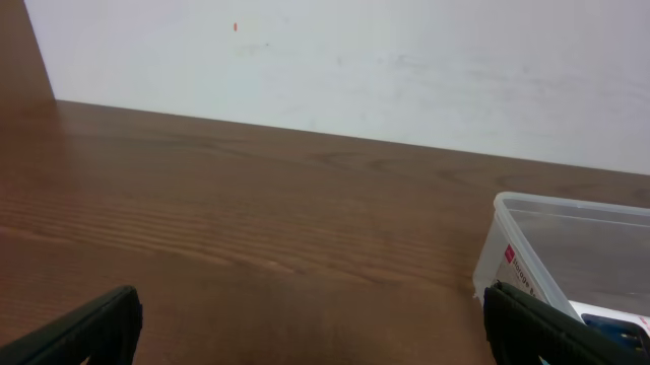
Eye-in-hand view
pixel 165,198 depth (from camera) (metres): 0.402
real distance pixel 165,198 to pixel 513,240 (metres): 0.374
viewer distance to pixel 454,291 (metres): 0.325
nearer to lens (pixel 12,269 / pixel 190,44): pixel 12,269
pixel 513,240 depth (metres): 0.248
pixel 205,58 depth (metres): 0.561
pixel 462,345 range from camera (metres): 0.275
